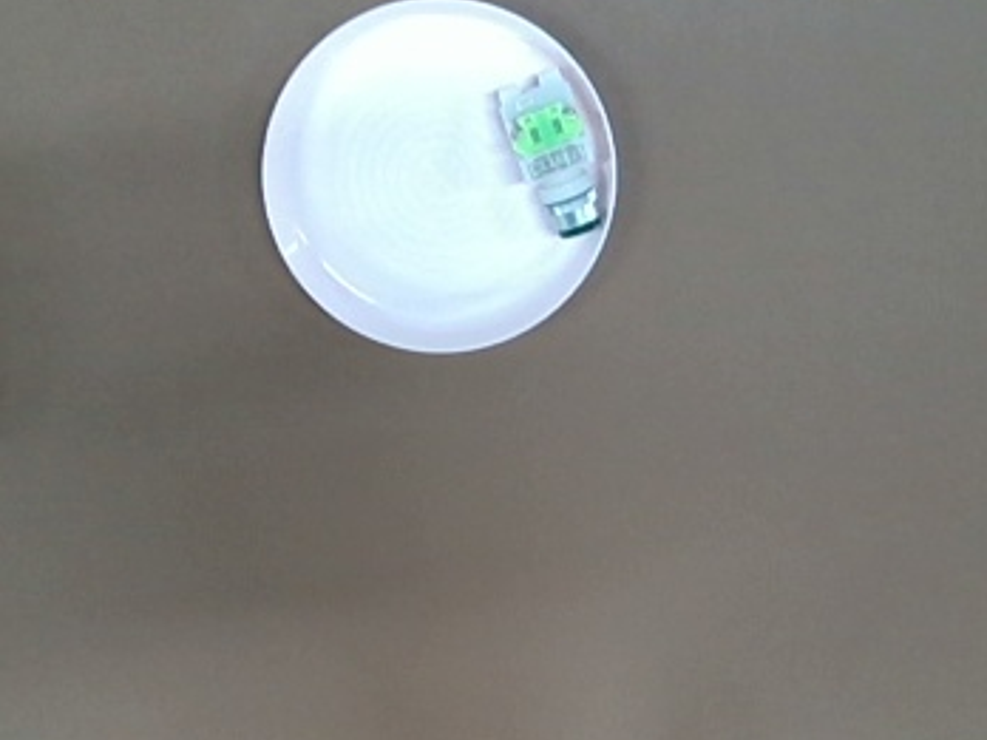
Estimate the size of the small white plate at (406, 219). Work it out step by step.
Physical size ≈ 18.2 cm
Opposite edges: (281, 96), (596, 253)
Size in pixels = √((596 − 281)² + (253 − 96)²) = 352 px
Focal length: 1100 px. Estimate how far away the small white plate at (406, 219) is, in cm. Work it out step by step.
Depth = focal length × physical size / size in pixels = 1100 × 18.2 / 352 = 56.9 cm
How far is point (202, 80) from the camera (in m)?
0.57
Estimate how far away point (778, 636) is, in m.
0.69
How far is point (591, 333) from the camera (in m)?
0.61
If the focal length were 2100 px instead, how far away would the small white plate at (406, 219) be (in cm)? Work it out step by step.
Depth = focal length × physical size / size in pixels = 2100 × 18.2 / 352 = 108.6 cm
